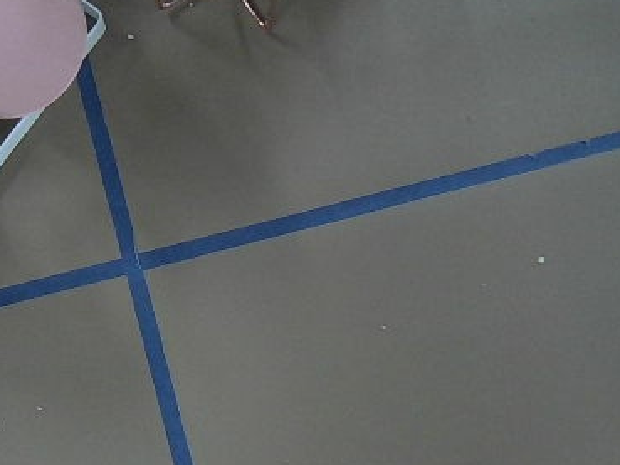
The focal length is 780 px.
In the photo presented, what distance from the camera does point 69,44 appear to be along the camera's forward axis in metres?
0.350

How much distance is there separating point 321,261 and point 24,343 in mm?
168

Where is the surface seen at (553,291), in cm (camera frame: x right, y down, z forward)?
(13.5, 3.3, 44.9)

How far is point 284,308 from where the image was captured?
1.406 ft

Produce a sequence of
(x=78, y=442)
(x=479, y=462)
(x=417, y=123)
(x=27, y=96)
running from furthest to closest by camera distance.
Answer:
(x=417, y=123) > (x=479, y=462) > (x=78, y=442) > (x=27, y=96)

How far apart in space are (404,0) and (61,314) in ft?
0.866

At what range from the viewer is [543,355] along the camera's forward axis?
44.3 cm

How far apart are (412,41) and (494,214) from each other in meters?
0.110

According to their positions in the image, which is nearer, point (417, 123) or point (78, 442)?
point (78, 442)

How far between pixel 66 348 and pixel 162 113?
14.1cm

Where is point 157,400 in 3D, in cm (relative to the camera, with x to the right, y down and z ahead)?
(-8.2, 9.0, 41.1)

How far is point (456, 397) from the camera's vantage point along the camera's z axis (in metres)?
0.432

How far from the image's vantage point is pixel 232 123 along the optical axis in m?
0.442

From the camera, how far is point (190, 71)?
17.49 inches

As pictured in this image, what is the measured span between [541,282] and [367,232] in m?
0.101

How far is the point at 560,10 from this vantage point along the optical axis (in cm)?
47.9

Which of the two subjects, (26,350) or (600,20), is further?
(600,20)

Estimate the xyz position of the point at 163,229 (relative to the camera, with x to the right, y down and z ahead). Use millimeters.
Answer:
(-81, -2, 427)

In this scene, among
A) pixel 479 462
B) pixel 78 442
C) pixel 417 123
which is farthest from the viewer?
pixel 417 123

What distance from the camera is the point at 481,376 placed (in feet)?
1.431

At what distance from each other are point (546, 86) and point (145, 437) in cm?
30.1

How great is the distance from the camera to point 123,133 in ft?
1.422

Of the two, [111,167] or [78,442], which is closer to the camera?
[78,442]
